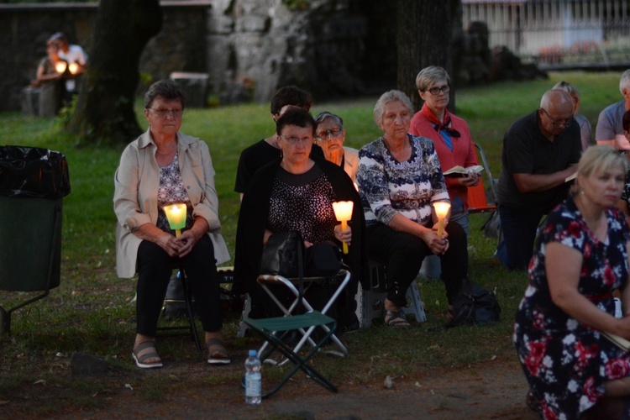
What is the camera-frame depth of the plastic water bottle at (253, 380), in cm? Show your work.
Edge pixels: (253, 349), (253, 404)
True size across the line of sight ≈ 26.6 cm
Apparent size = 404 − 349 = 55 px
Focal length ≈ 1910 px
Distance from the camera = focal length × true size ÷ apparent size = 1910 × 26.6 ÷ 55 = 923.7 cm
